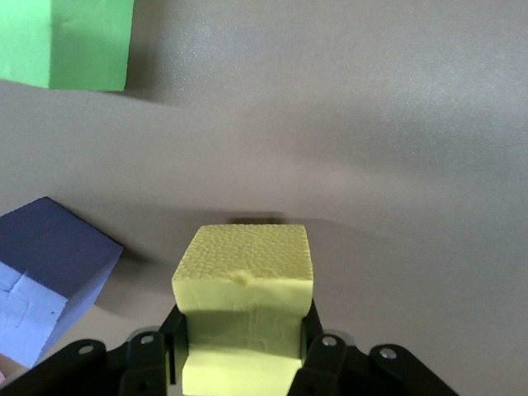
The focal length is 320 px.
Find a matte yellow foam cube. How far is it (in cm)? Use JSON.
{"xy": [242, 280], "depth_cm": 12.9}
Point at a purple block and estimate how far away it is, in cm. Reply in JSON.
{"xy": [58, 261], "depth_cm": 17.6}
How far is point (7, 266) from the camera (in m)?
0.158
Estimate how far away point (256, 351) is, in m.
0.139
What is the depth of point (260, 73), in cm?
17.5
